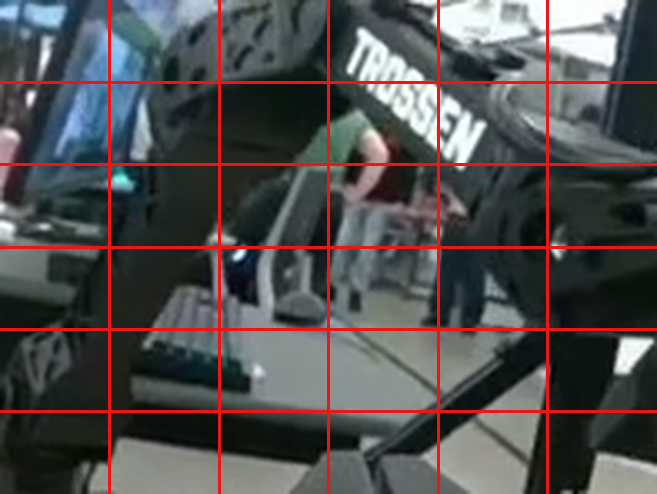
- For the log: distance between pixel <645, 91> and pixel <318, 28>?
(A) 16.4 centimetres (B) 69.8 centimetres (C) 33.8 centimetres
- C
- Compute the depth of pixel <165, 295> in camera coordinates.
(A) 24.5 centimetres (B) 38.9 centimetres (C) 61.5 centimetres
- C
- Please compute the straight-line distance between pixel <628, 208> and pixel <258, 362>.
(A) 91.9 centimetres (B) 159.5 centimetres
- A
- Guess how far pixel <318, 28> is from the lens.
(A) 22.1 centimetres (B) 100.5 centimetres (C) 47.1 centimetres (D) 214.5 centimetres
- C
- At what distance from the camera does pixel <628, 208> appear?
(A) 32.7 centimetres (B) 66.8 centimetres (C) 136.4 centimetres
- A
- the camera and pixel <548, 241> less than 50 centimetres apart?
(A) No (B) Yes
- B
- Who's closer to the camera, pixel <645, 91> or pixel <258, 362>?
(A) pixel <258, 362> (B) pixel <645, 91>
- B
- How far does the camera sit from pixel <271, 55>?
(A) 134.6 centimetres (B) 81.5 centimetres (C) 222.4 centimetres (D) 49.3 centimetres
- D
